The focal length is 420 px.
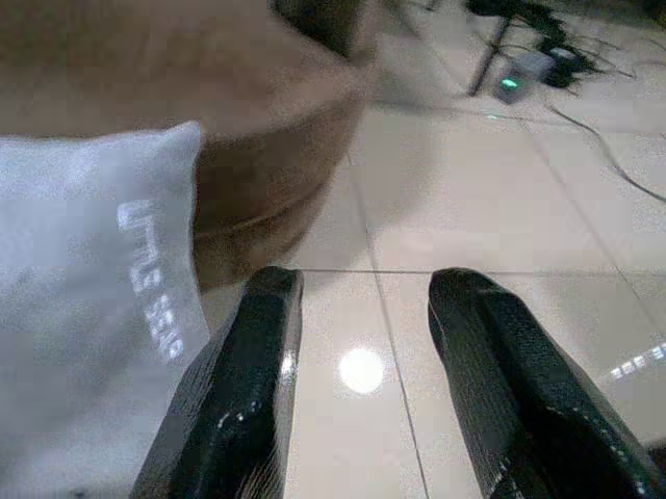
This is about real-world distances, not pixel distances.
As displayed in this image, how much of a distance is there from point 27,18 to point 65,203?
0.18 metres

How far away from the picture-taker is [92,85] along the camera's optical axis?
33.9 cm

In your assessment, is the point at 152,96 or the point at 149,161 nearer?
the point at 149,161

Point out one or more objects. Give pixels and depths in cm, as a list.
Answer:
- pillow (94, 260): 30.0 cm

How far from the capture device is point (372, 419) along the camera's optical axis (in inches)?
23.78

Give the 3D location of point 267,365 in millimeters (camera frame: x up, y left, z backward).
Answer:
(-18, 9, -62)

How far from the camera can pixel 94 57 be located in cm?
34.6

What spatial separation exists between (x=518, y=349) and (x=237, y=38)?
437 mm

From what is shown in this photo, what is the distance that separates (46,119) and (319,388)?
47.1cm

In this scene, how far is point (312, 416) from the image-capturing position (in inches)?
23.18

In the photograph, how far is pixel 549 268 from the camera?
861 mm

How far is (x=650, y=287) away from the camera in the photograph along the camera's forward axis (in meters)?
0.89

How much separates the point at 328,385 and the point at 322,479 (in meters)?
0.13

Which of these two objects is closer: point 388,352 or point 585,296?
point 388,352

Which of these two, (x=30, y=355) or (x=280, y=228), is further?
(x=280, y=228)

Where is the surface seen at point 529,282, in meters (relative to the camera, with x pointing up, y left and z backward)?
(-0.073, -0.391, -0.828)

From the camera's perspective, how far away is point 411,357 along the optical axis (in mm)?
679

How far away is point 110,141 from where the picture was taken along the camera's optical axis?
1.011ft
